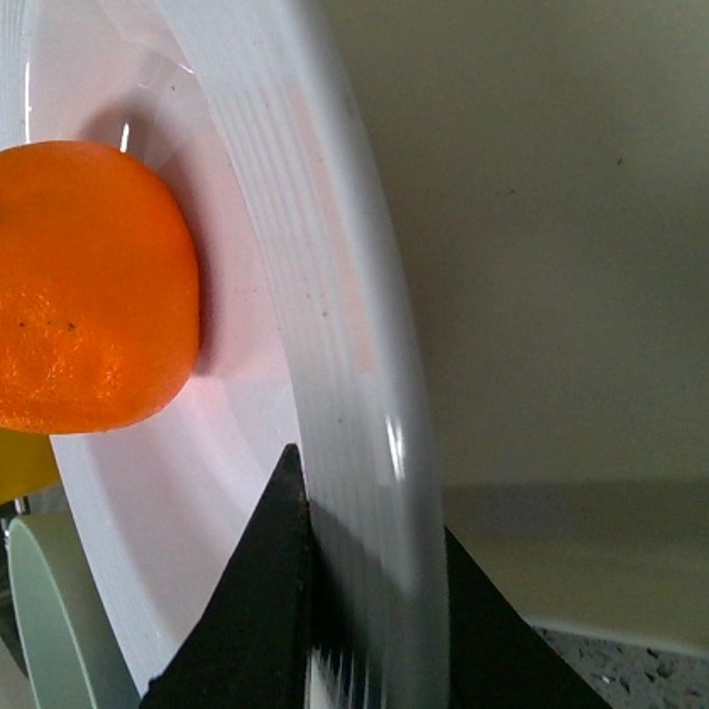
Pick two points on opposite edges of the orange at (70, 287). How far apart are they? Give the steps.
Actual size: about 6.4 cm
Edge pixels: (54, 143), (88, 432)
Apparent size = sqrt((88 - 54)^2 + (432 - 143)^2) = 291 px
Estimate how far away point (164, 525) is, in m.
0.19
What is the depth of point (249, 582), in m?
0.07
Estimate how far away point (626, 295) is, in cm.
8.6
